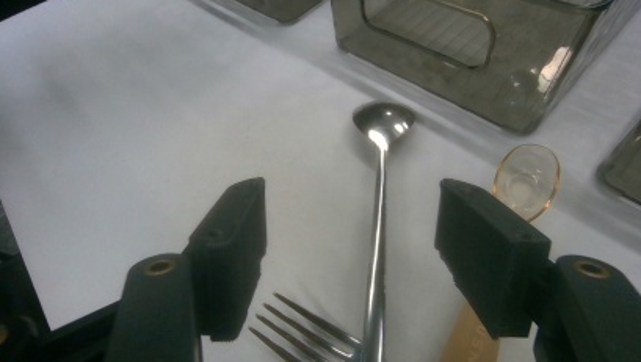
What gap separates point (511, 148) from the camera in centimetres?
18.8

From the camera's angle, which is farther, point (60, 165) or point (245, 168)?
point (60, 165)

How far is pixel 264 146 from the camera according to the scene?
21.6 centimetres

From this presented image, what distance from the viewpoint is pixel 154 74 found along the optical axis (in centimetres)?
27.7

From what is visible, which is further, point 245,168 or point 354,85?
point 354,85

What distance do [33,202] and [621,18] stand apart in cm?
36.7

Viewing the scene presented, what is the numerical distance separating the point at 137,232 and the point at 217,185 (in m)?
0.05

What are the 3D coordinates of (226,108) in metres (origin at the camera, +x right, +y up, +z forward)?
(-0.066, 0.051, 0.240)

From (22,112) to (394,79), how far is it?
11.63 inches

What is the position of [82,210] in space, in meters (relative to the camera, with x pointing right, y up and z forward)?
(-0.147, -0.018, 0.210)

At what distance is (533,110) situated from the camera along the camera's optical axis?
0.17 metres

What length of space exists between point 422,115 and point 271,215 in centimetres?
11.0

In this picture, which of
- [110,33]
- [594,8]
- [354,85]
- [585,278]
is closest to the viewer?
[585,278]

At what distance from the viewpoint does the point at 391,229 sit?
173 millimetres

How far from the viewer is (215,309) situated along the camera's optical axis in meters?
0.07

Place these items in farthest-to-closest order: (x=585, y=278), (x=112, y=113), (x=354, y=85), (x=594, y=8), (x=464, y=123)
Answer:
1. (x=112, y=113)
2. (x=354, y=85)
3. (x=464, y=123)
4. (x=594, y=8)
5. (x=585, y=278)

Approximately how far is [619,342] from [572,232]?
13.4 centimetres

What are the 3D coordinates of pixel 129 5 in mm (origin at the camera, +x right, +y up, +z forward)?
(-197, 181, 347)

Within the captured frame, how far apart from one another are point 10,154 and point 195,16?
18.7 centimetres

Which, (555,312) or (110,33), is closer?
(555,312)

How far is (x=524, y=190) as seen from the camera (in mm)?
174

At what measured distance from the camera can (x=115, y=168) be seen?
22.5 cm

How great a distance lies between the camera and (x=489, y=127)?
19.8 centimetres
